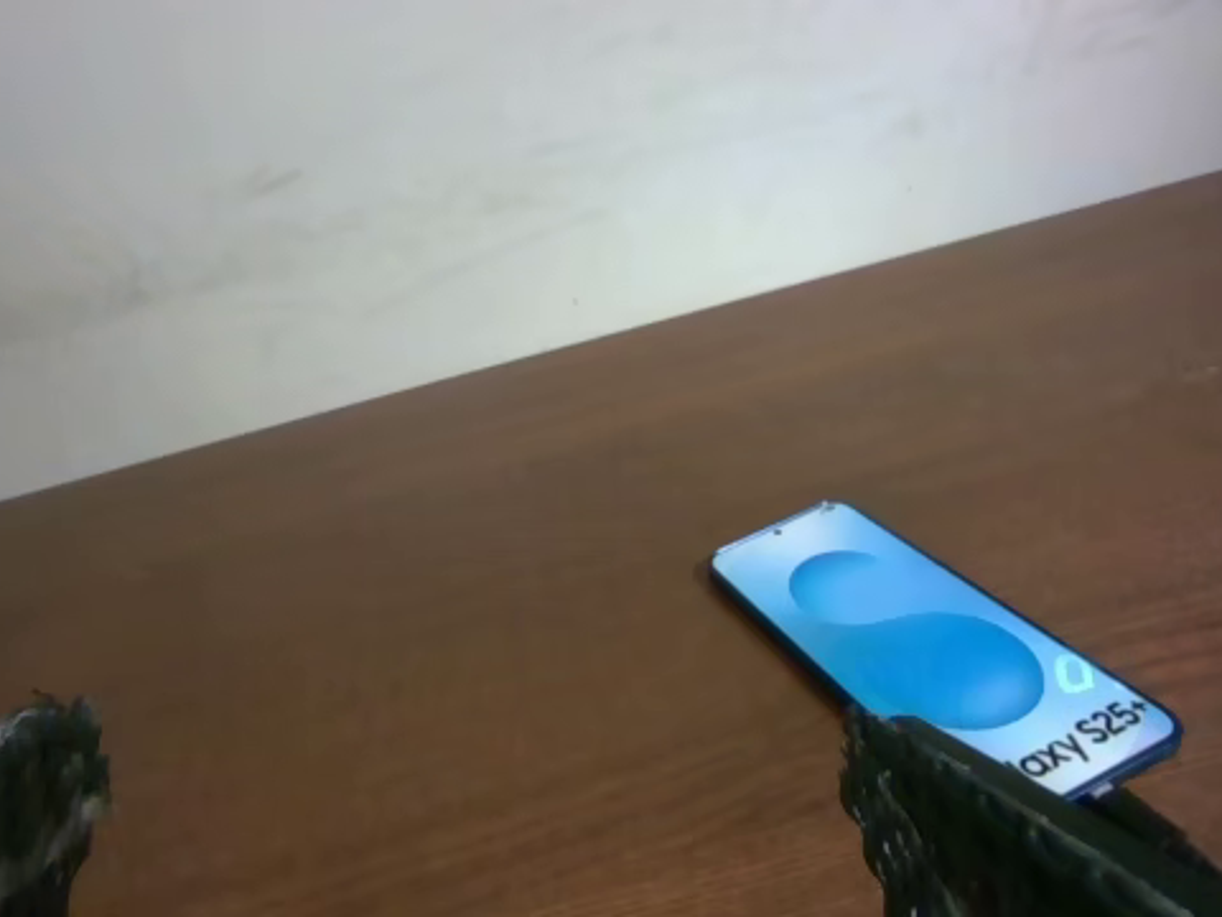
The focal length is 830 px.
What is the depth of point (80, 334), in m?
0.580
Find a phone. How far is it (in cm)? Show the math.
Location: (922, 648)
Endpoints: (747, 538), (1120, 778)
Size in the image = sqrt((1120 - 747)^2 + (778 - 538)^2) = 444 px
Real size: about 15.8 cm
Distance from the camera = focal length * real size / size in the image = 830 * 15.8 / 444 = 29.5 cm
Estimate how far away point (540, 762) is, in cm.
30.7
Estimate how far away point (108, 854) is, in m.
0.316
